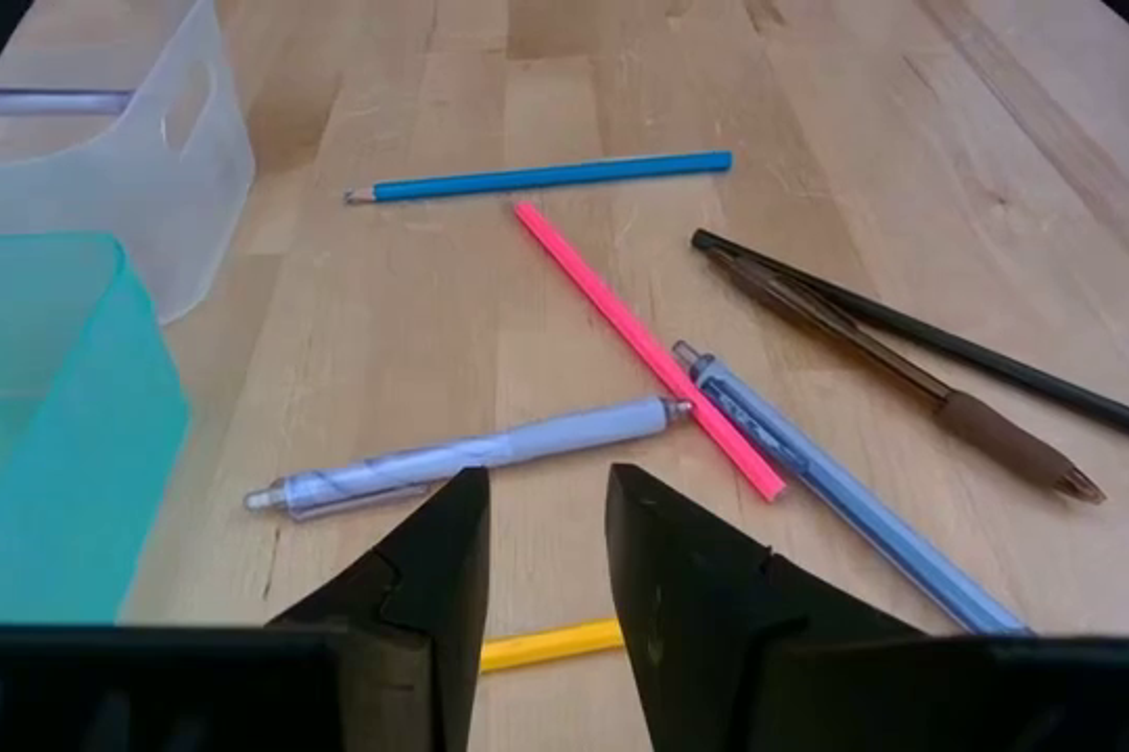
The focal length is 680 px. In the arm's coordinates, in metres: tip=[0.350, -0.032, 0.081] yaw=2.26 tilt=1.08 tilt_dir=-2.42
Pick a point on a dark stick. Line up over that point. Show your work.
Dark stick: at (1088, 404)
Where the gripper would land: (552, 675)
Gap right in the image ≈ 0.169 m
Gap up in the image ≈ 0.073 m
Image right, in the arm's axes = (cos(yaw), sin(yaw)) = (cos(2.26), sin(2.26)) = (-0.636, 0.772)
Image up, in the arm's axes = (-sin(yaw), cos(yaw)) = (-0.772, -0.636)
Move = gap right × image right + gap up × image up = 0.169 × (-0.636, 0.772) + 0.073 × (-0.772, -0.636) = (-0.164, 0.084) m
Target = tip + move = (0.350, -0.032) + (-0.164, 0.084) = (0.186, 0.052) m
Distance to move = √((-0.164)² + 0.084²) = 0.184 m
Lined up already (within 0.02 m)? 0.184 ≥ 0.02, so no
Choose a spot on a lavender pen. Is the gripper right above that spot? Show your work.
Lavender pen: at (389, 477)
Where the gripper would land: (552, 675)
Gap right in the image ≈ -0.045 m
Gap up in the image ≈ 0.057 m
Image right, in the arm's axes = (cos(yaw), sin(yaw)) = (cos(2.26), sin(2.26)) = (-0.636, 0.772)
Image up, in the arm's axes = (-sin(yaw), cos(yaw)) = (-0.772, -0.636)
Move = gap right × image right + gap up × image up = -0.045 × (-0.636, 0.772) + 0.057 × (-0.772, -0.636) = (-0.015, -0.071) m
Target = tip + move = (0.350, -0.032) + (-0.015, -0.071) = (0.335, -0.103) m
Distance to move = √((-0.015)² + (-0.071)²) = 0.073 m
Lined up (within 0.02 m)? 0.073 ≥ 0.02, so no
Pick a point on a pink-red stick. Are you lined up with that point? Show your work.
Pink-red stick: at (655, 356)
Where the gripper would land: (552, 675)
Gap right in the image ≈ 0.041 m
Gap up in the image ≈ 0.102 m
Image right, in the arm's axes = (cos(yaw), sin(yaw)) = (cos(2.26), sin(2.26)) = (-0.636, 0.772)
Image up, in the arm's axes = (-sin(yaw), cos(yaw)) = (-0.772, -0.636)
Move = gap right × image right + gap up × image up = 0.041 × (-0.636, 0.772) + 0.102 × (-0.772, -0.636) = (-0.105, -0.033) m
Target = tip + move = (0.350, -0.032) + (-0.105, -0.033) = (0.245, -0.065) m
Distance to move = √((-0.105)² + (-0.033)²) = 0.110 m
Lined up (within 0.02 m)? 0.110 ≥ 0.02, so no
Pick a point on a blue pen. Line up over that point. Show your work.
Blue pen: at (925, 565)
Where the gripper would land: (552, 675)
Gap right in the image ≈ 0.099 m
Gap up in the image ≈ 0.022 m
Image right, in the arm's axes = (cos(yaw), sin(yaw)) = (cos(2.26), sin(2.26)) = (-0.636, 0.772)
Image up, in the arm's axes = (-sin(yaw), cos(yaw)) = (-0.772, -0.636)
Move = gap right × image right + gap up × image up = 0.099 × (-0.636, 0.772) + 0.022 × (-0.772, -0.636) = (-0.080, 0.062) m
Target = tip + move = (0.350, -0.032) + (-0.080, 0.062) = (0.270, 0.030) m
Distance to move = √((-0.080)² + 0.062²) = 0.101 m
Lined up already (within 0.02 m)? 0.101 ≥ 0.02, so no
